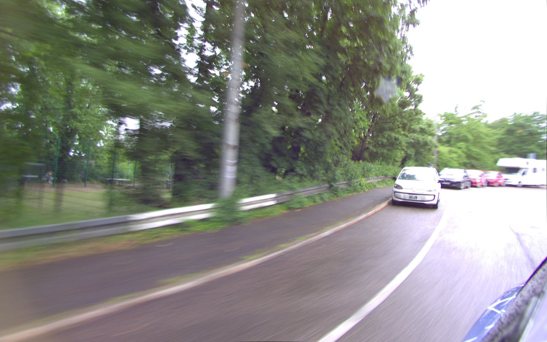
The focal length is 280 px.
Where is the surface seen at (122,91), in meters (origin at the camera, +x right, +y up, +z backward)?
(-2.81, 1.41, -5.41)

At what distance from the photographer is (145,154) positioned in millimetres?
7096

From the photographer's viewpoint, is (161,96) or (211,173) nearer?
(161,96)

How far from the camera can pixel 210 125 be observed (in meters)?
8.51

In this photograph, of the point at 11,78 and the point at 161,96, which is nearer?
the point at 161,96

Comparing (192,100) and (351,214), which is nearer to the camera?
(192,100)

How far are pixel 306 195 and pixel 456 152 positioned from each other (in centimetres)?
2589

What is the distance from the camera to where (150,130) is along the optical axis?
669 cm

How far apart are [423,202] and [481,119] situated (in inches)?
1180

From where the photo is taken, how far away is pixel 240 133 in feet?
27.5

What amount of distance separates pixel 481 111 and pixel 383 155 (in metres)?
25.4

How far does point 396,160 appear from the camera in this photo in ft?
79.7

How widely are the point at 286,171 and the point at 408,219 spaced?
20.1 ft

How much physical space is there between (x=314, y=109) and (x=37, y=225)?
8.75 meters

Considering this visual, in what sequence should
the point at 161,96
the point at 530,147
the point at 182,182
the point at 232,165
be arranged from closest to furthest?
the point at 161,96
the point at 232,165
the point at 182,182
the point at 530,147

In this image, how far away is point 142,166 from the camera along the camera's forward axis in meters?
6.81

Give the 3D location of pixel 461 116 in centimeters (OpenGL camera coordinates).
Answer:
(2220, 567, -3274)

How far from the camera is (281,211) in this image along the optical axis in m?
8.25

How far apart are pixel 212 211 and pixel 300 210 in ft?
10.0

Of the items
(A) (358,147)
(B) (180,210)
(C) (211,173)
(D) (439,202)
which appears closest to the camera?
(B) (180,210)

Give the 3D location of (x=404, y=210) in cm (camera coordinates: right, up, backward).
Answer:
(468, -142, -982)

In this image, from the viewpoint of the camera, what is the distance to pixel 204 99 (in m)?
6.44

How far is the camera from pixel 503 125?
36591 mm
